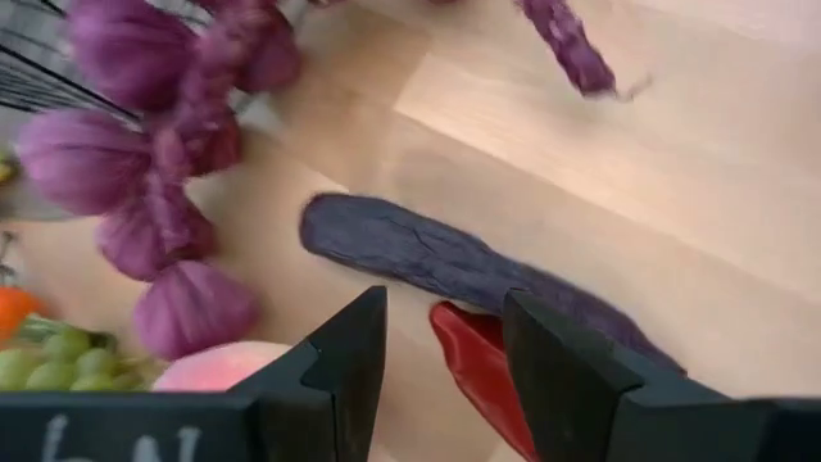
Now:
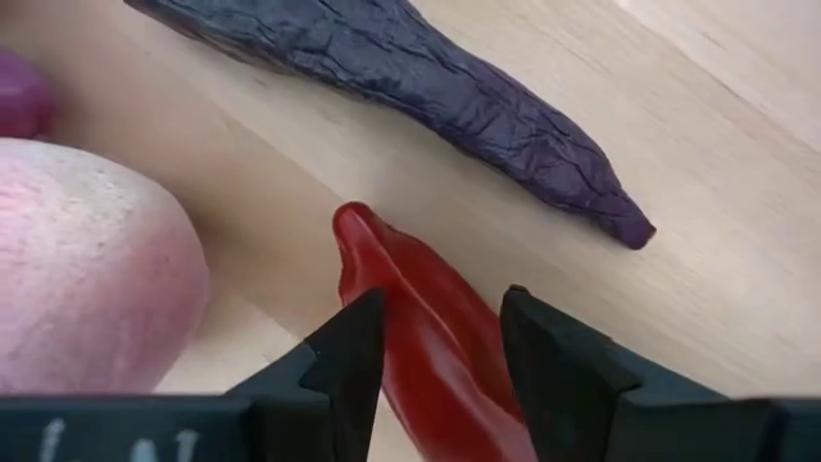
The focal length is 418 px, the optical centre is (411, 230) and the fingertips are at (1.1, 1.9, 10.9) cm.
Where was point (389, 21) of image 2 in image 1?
[468, 255]
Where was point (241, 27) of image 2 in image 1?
[380, 265]
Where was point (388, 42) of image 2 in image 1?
[468, 267]
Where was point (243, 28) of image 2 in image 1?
[381, 265]
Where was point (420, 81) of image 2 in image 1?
[490, 287]
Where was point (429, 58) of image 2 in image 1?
[495, 273]
